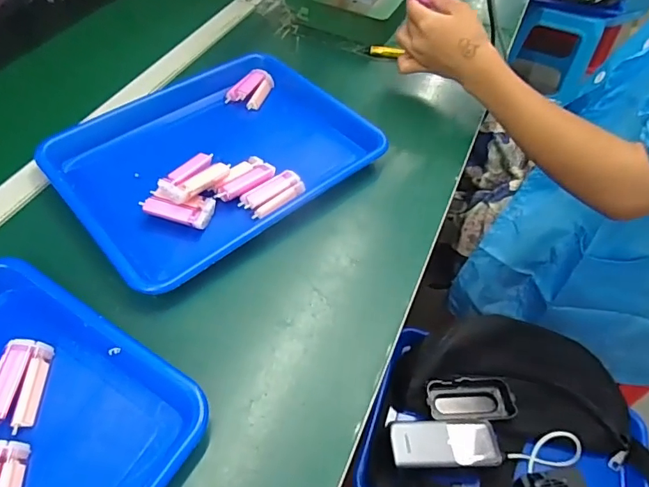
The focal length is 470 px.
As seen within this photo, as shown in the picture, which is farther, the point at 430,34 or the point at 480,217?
the point at 480,217

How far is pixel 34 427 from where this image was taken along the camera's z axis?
0.338 m

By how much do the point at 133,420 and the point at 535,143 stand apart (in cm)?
52.6

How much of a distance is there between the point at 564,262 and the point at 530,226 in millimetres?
70

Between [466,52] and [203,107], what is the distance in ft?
1.088

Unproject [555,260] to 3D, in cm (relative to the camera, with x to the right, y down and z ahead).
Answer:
(35.0, 2.5, 76.4)

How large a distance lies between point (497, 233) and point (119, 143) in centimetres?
59.2

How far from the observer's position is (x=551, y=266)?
0.775 metres

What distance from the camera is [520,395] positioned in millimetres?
660

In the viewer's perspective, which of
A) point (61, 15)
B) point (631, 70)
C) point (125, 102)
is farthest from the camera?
point (61, 15)

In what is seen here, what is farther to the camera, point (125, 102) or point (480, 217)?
point (480, 217)

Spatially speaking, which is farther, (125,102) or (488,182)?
(488,182)

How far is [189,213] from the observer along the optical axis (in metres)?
0.454

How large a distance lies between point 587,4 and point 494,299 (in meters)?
1.356

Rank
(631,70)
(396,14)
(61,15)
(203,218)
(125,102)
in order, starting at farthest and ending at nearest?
(61,15), (396,14), (631,70), (125,102), (203,218)

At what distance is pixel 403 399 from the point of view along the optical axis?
0.641 metres

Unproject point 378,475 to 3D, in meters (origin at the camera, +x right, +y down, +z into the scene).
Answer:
(0.063, 0.281, 0.590)

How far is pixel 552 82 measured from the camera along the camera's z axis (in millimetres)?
2108

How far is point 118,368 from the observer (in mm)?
362

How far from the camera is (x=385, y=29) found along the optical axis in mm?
706

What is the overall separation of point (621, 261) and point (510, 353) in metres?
0.203

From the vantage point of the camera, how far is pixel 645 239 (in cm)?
67.9

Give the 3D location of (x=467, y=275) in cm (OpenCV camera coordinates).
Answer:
(24.8, 5.5, 86.5)
